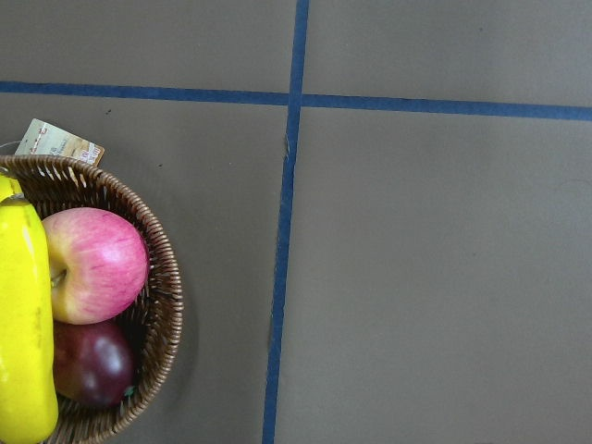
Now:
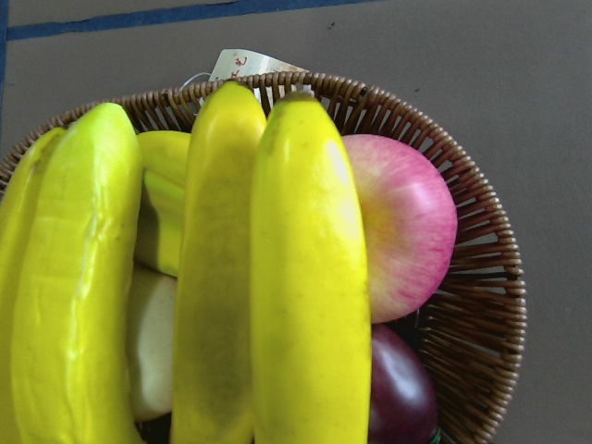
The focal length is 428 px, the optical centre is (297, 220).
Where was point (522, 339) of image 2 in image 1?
[177, 336]
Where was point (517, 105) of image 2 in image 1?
[220, 183]
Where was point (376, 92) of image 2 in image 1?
[106, 176]
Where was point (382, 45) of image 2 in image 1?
[140, 131]
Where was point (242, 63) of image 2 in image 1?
[43, 133]
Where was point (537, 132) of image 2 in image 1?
[230, 202]
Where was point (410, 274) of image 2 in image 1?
[89, 299]
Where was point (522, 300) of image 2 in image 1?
[179, 313]
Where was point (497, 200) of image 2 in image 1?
[171, 252]
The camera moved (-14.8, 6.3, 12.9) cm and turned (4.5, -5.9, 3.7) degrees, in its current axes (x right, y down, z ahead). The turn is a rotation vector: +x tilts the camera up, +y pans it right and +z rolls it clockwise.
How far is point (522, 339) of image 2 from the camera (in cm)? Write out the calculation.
Match in image 1: (177, 336)
Lens distortion: small
Without the rotation = (177, 336) rotated by (-4.5, 5.9, -3.7) degrees = (230, 376)
Parallax in x = 230 - 522 = -292 px
Pixels from centre = 230 - 297 = -67 px
Depth = (focal length · move right - pixels from centre · move ahead) / parallax = (428 · (-14.8) - (-67) · 12.9) / (-292) = (-6334.4 - (-864.3)) / (-292) = -5470.1 / (-292) = 18.7 cm
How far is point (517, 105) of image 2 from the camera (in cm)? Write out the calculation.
Match in image 1: (220, 183)
Lens distortion: small
Without the rotation = (220, 183) rotated by (-4.5, 5.9, -3.7) degrees = (264, 221)
Parallax in x = 264 - 517 = -253 px
Pixels from centre = 264 - 297 = -33 px
Depth = (focal length · move right - pixels from centre · move ahead) / parallax = (428 · (-14.8) - (-33) · 12.9) / (-253) = (-6334.4 - (-425.7)) / (-253) = -5908.7 / (-253) = 23.4 cm
